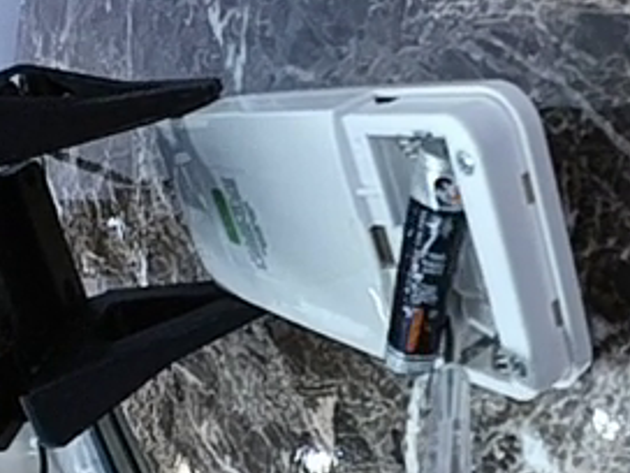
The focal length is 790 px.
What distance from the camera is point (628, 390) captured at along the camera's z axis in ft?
0.417

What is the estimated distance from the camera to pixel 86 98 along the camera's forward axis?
20.1cm

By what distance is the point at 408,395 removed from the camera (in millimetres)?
182

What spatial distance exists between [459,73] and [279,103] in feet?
0.127

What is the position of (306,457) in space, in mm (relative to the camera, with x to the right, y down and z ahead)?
(-3, 64, 225)

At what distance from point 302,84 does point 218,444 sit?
135 mm

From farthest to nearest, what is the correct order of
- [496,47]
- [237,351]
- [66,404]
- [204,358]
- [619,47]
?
[204,358] > [237,351] > [66,404] > [496,47] > [619,47]

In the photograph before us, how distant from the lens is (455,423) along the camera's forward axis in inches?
4.65

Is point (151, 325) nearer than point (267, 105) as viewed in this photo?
No

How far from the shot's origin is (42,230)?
24.7 centimetres

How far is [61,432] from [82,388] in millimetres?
15

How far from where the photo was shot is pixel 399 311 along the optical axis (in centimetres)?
13.9

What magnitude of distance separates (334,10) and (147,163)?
0.156 metres

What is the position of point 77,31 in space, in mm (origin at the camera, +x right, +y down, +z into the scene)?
(-146, -122, 460)

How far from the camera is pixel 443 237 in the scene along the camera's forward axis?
129mm

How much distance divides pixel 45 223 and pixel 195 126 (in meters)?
0.081

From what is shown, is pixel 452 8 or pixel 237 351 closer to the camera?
pixel 452 8

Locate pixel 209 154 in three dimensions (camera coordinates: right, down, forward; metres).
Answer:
(-0.026, -0.020, 0.196)

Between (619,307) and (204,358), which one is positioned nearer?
(619,307)

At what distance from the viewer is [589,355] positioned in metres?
0.128

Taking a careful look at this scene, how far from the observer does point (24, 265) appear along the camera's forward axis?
0.792 feet

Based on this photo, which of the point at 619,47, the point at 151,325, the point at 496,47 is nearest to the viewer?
the point at 619,47

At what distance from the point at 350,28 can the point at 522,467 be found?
11.5cm
